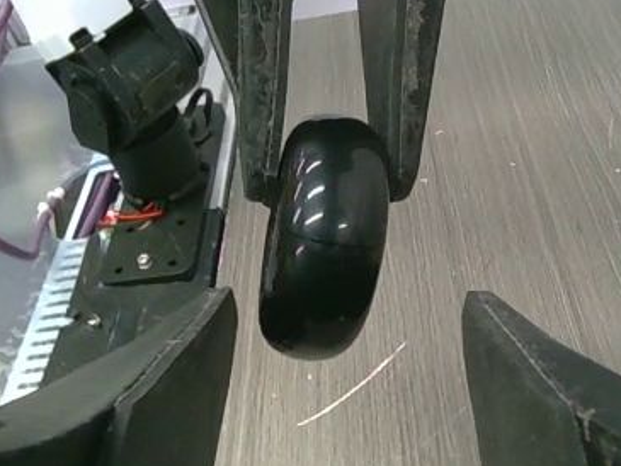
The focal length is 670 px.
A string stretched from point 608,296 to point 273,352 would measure twenty centimetres.
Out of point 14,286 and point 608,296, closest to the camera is point 608,296.
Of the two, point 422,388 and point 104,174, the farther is point 104,174.
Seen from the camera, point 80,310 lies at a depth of forty-seven centimetres.
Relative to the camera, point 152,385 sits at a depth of nine centimetres.
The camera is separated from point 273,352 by forty-one centimetres.
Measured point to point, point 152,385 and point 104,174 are fifty-one centimetres apart.
